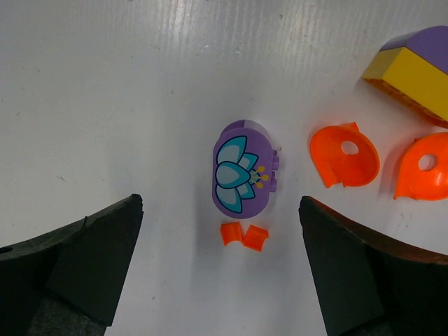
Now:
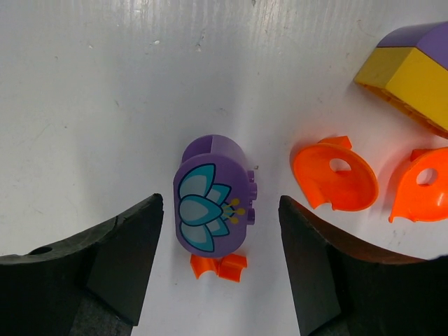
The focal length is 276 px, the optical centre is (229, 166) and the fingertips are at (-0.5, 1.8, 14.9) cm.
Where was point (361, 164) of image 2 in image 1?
[367, 145]
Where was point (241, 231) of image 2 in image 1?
[264, 195]
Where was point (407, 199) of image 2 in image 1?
[409, 179]
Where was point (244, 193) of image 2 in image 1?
[268, 162]
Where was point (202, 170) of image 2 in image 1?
[236, 141]
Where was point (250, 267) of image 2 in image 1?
[272, 238]
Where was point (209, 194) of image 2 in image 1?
[240, 161]
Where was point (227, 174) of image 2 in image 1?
[256, 145]
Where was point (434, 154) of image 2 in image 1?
[433, 140]
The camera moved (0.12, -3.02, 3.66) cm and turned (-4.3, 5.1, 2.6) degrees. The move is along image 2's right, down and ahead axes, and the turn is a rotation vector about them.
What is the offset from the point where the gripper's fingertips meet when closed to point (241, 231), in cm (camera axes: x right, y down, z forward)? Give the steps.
In image 1: (264, 195)
Lens distortion: small
Corrected for the turn = (264, 195) rotated by (4.3, -5.1, -2.6) degrees = (240, 173)
Disparity in y = 173 - 231 = -58 px
Pixels from centre = 173 - 166 = 7 px
Depth = (focal length * move down - pixels from centre * move ahead) / disparity = (276 * (-3.02) - 7 * 3.66) / (-58) = (-833.52 - 25.62) / (-58) = -859.14 / (-58) = 14.8 cm
Right of the camera = (x - centre x) * depth / focal length = (241 - 229) * 14.8 / 276 = 0.6 cm
Down from the camera = (y - centre y) * depth / focal length = (231 - 166) * 14.8 / 276 = 3.5 cm
From the fingertips = (right, down, depth) - fingertips = (0.6, 3.5, 14.8) - (-0.5, 1.8, 14.9) = (1.1, 1.7, -0.1) cm
Between the fingers? yes
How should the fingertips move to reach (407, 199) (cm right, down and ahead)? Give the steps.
In image 1: (409, 179)
Lens distortion: small
Corrected for the turn = (409, 179) rotated by (4.3, -5.1, -2.6) degrees = (376, 151)
Disparity in y = 151 - 199 = -48 px
Pixels from centre = 151 - 166 = -15 px
Depth = (focal length * move down - pixels from centre * move ahead) / disparity = (276 * (-3.02) - (-15) * 3.66) / (-48) = (-833.52 - (-54.9)) / (-48) = -778.62 / (-48) = 16.2 cm
Right of the camera = (x - centre x) * depth / focal length = (407 - 229) * 16.2 / 276 = 10.4 cm
Down from the camera = (y - centre y) * depth / focal length = (199 - 166) * 16.2 / 276 = 1.9 cm
From the fingertips = (right, down, depth) - fingertips = (10.4, 1.9, 16.2) - (-0.5, 1.8, 14.9) = (10.9, 0.1, 1.3) cm
Between the fingers? no
